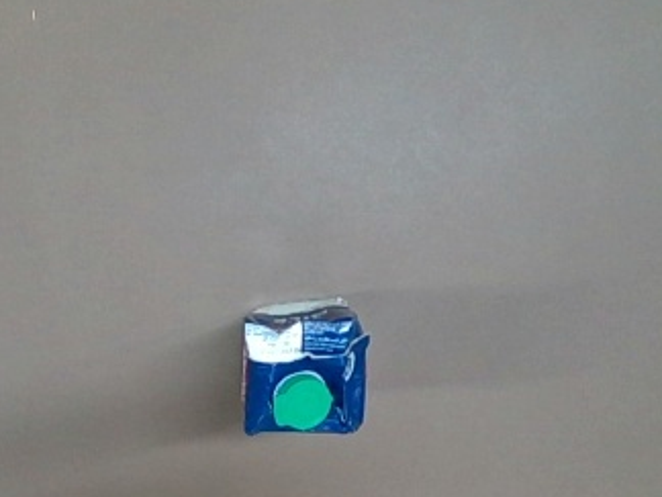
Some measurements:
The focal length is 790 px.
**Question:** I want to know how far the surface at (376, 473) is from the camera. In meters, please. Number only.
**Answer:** 0.649

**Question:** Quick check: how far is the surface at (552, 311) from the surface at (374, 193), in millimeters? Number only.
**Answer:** 174

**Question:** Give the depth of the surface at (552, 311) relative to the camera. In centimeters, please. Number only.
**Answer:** 65.9

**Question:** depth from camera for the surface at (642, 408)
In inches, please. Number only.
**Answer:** 26.2

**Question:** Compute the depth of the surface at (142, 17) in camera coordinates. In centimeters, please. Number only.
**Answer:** 63.3

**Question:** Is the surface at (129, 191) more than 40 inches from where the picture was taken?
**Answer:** No.

